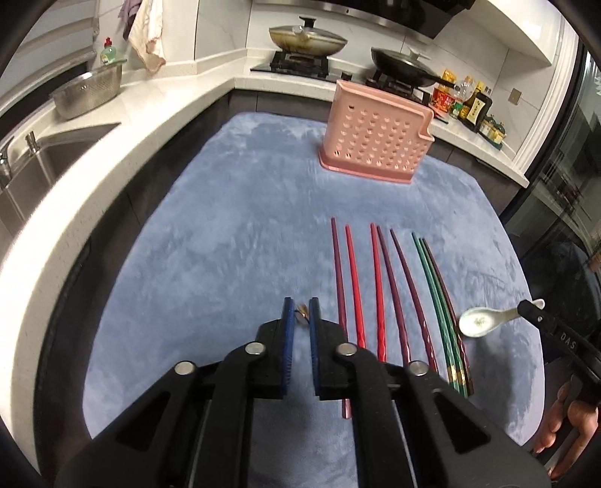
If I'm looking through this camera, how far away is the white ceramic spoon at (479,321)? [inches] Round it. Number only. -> 9
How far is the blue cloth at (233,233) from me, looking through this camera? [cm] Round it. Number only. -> 27
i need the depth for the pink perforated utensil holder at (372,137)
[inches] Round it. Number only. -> 13
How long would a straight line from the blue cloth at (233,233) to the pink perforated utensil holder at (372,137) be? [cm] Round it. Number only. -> 25
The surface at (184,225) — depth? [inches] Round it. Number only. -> 10
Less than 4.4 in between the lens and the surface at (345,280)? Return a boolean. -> False
